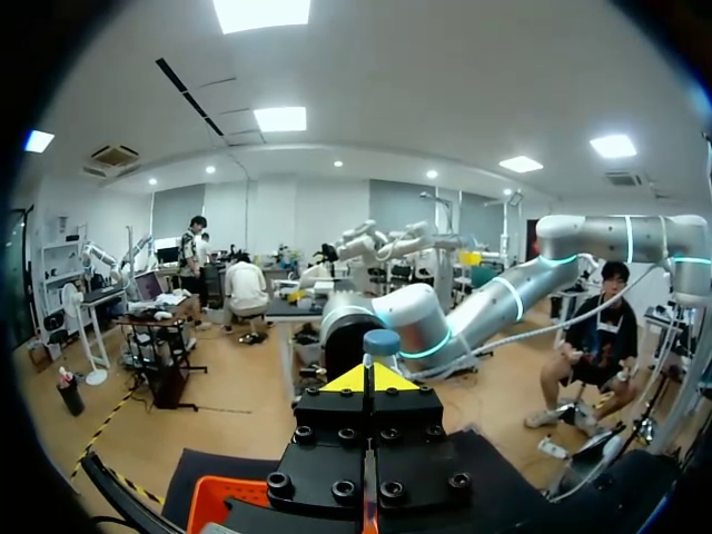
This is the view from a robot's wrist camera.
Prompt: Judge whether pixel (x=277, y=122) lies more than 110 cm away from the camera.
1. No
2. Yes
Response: 2

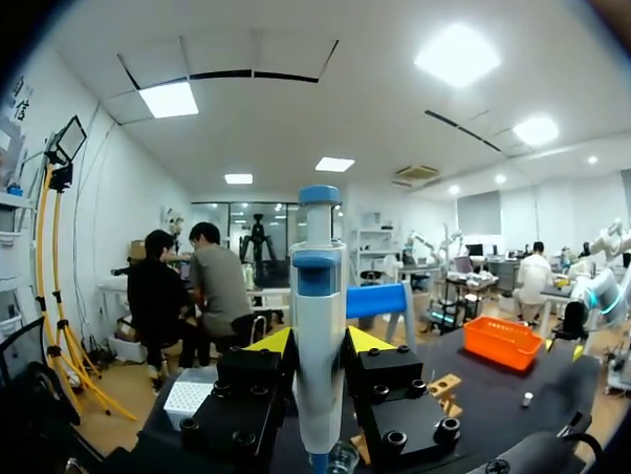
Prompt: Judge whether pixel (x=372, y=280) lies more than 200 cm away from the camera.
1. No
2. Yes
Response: 2

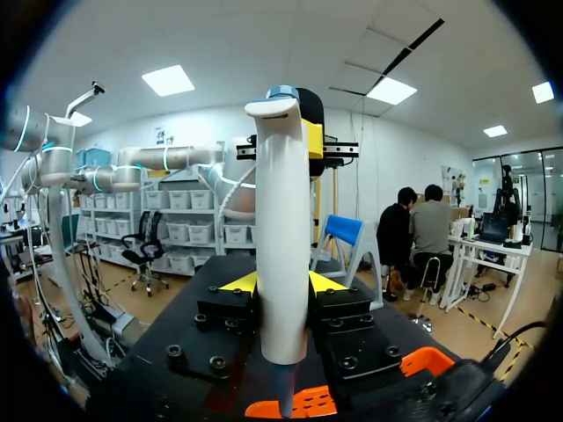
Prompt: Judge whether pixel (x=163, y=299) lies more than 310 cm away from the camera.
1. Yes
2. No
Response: 2

